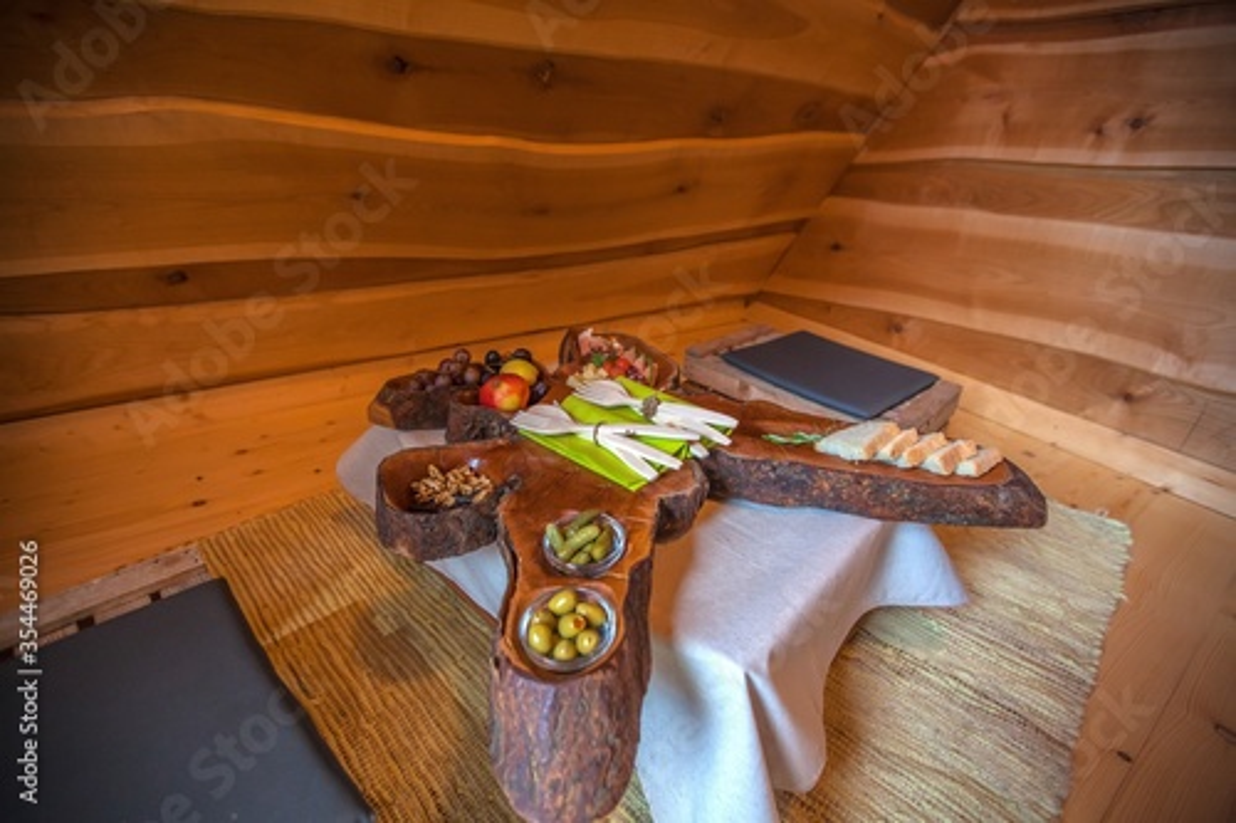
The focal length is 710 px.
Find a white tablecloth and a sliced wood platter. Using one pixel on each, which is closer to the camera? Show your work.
White tablecloth: at (732, 636), depth ≈ 80.9 cm
Sliced wood platter: at (540, 485), depth ≈ 90.5 cm
Compare the depths: 80.9 < 90.5
Answer: white tablecloth
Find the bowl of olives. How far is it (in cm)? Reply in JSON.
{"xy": [567, 628], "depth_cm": 70.0}
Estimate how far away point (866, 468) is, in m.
0.966
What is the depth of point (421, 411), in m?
1.185
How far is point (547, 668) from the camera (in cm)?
68.5
